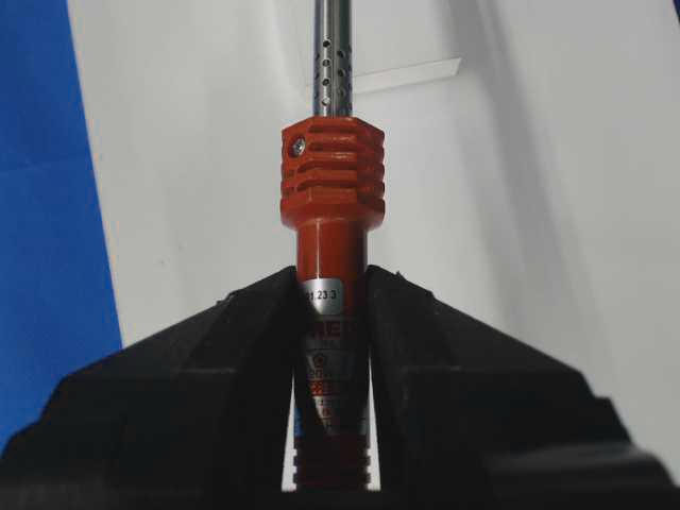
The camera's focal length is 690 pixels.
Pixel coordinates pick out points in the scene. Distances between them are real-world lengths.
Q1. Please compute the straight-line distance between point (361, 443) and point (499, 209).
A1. Approx. 0.126 meters

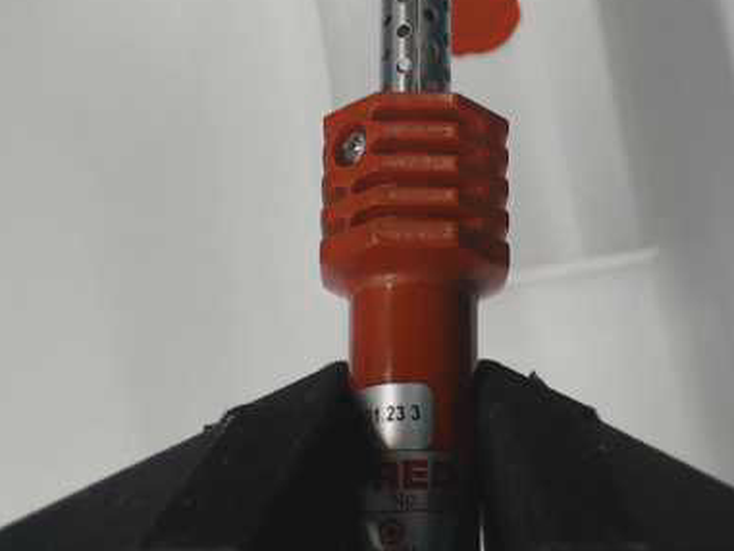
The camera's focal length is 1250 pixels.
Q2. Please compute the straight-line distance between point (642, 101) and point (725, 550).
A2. Approx. 0.174 meters

